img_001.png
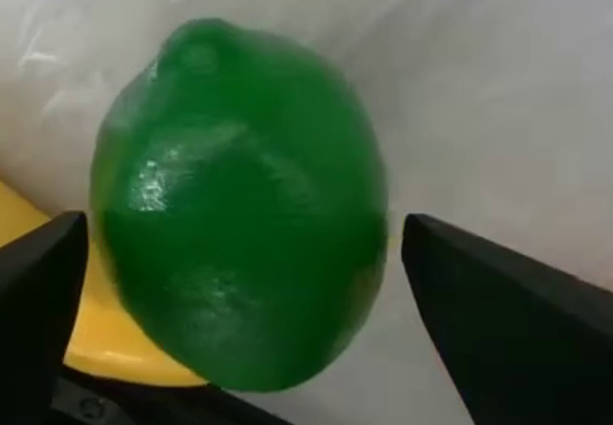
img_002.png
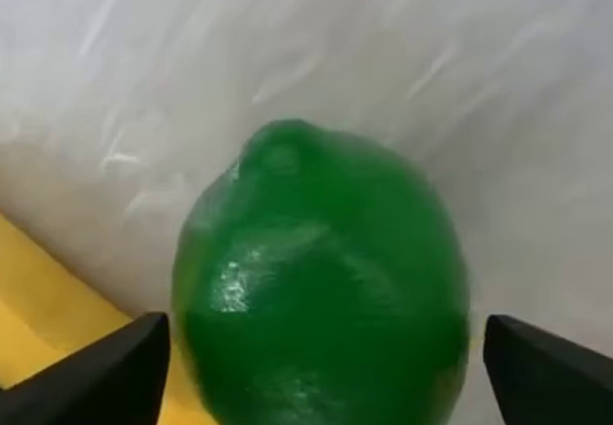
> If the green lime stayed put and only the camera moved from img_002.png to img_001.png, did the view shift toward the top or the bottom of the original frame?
the bottom
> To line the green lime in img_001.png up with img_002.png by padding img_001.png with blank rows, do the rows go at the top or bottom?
top
